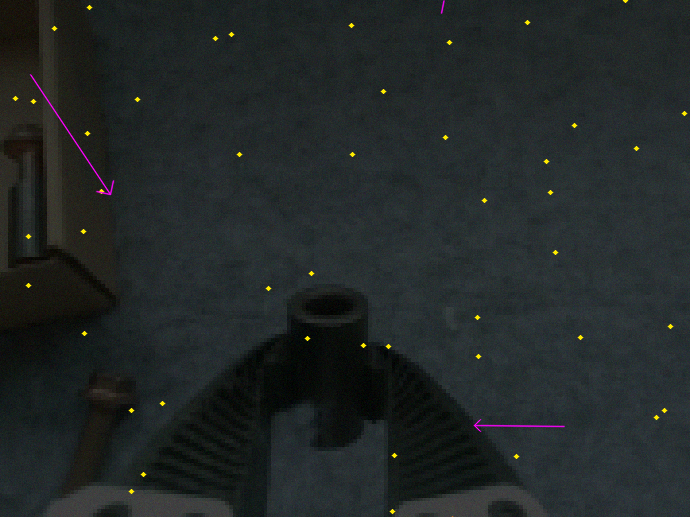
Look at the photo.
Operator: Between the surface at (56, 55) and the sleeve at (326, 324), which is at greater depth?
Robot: surface at (56, 55)
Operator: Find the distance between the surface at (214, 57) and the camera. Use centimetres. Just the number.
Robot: 23.9
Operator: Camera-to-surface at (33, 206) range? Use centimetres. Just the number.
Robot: 18.8
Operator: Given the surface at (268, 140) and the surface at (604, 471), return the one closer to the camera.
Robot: surface at (604, 471)
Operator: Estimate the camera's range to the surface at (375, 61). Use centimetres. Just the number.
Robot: 23.6
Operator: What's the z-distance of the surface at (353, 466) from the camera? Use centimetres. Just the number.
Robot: 17.3
